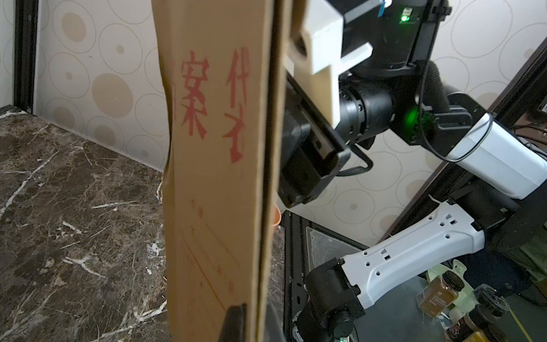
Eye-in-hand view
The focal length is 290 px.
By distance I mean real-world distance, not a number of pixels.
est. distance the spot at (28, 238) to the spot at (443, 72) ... 32.1 inches.
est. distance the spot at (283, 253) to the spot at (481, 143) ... 17.2 inches.
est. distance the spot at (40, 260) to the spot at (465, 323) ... 31.9 inches.
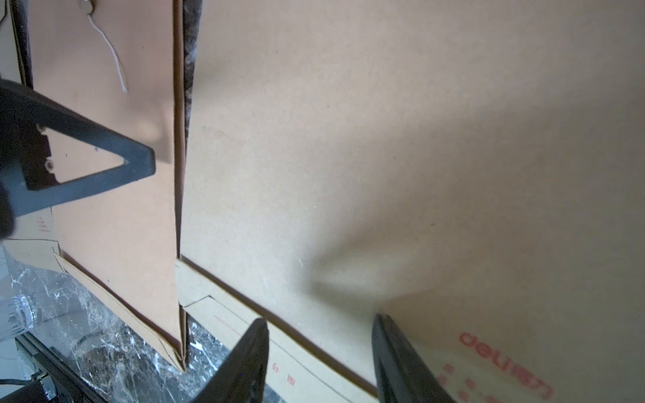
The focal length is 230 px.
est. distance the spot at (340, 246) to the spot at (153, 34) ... 6.5 inches.
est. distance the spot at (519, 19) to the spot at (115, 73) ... 9.3 inches.
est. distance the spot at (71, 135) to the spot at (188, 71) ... 2.7 inches.
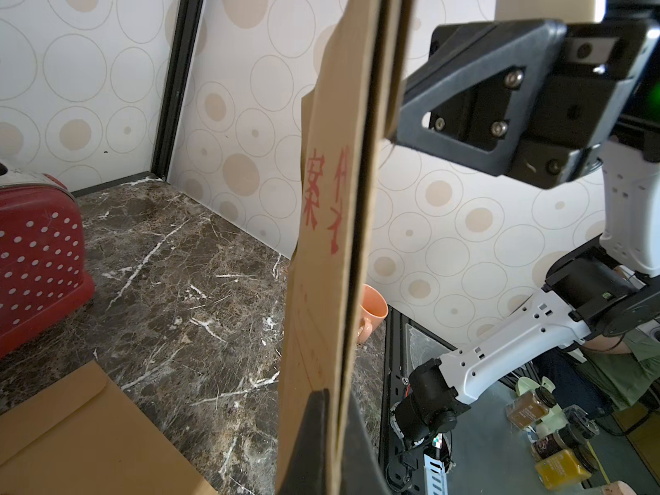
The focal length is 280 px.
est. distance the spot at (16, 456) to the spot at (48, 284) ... 6.5 inches.
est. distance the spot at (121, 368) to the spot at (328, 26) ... 26.2 inches.
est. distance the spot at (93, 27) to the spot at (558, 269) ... 32.2 inches.
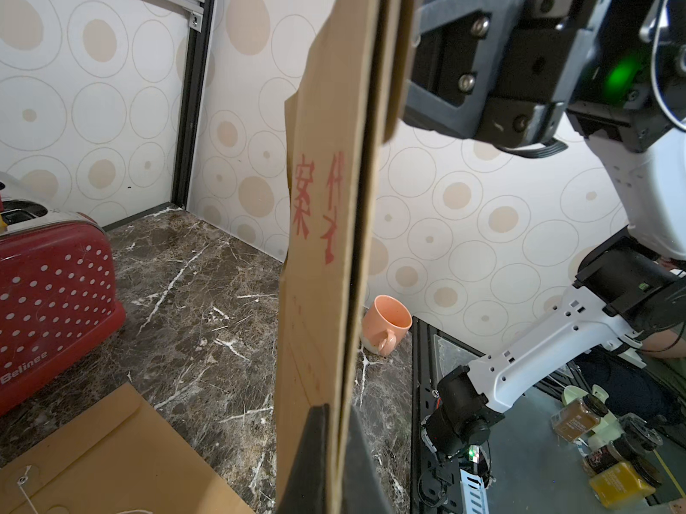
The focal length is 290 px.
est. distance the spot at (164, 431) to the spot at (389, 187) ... 23.3 inches.
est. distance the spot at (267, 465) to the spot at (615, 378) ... 54.2 inches.
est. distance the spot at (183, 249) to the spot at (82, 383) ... 12.7 inches.
